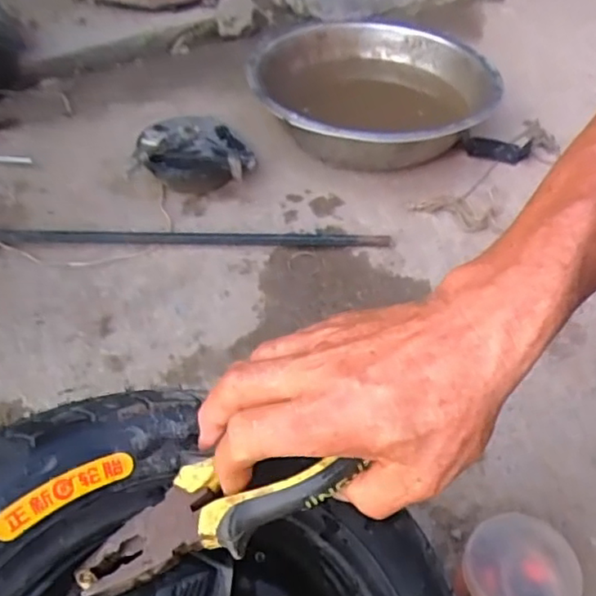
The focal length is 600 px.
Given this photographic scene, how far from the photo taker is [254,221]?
0.81 meters

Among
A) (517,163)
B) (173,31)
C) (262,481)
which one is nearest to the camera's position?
(262,481)

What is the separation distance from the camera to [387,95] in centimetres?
105.9

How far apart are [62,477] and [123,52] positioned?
1.17 meters

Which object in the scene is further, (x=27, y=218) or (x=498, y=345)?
(x=27, y=218)

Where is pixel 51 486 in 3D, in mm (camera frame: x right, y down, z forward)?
(-119, 91, 292)

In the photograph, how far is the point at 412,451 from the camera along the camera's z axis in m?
0.27

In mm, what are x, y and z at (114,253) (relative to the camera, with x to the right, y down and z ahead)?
(-232, -56, 773)

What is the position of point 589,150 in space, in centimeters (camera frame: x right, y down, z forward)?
(14.3, -7.3, 29.2)

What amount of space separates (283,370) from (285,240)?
507mm

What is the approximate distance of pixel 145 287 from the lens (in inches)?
29.06

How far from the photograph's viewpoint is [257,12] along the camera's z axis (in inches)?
55.09

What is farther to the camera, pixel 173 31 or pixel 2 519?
pixel 173 31

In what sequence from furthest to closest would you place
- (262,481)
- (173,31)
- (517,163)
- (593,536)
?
(173,31), (517,163), (593,536), (262,481)

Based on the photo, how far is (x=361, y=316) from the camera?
30.4cm

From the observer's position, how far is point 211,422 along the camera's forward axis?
12.58 inches

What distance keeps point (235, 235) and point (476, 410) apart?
566 millimetres

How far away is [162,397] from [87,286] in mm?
429

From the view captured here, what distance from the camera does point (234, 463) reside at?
28.2cm

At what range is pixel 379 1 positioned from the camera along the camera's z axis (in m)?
1.43

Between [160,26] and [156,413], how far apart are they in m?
1.20

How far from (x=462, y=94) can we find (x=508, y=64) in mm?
137
